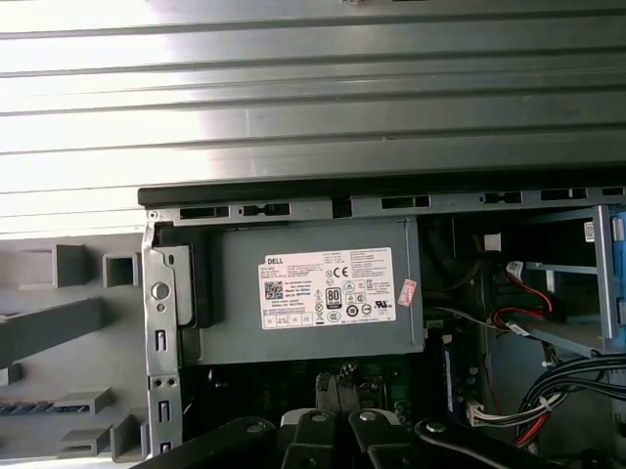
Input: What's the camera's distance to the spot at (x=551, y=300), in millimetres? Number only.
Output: 292
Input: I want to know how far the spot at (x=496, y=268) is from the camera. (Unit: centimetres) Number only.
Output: 34.3
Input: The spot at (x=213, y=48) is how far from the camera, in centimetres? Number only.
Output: 38.6
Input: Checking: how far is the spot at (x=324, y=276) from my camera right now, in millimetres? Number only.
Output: 224
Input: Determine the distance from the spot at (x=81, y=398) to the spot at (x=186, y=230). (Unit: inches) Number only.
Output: 9.7
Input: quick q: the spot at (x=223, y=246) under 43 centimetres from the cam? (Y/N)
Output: Y
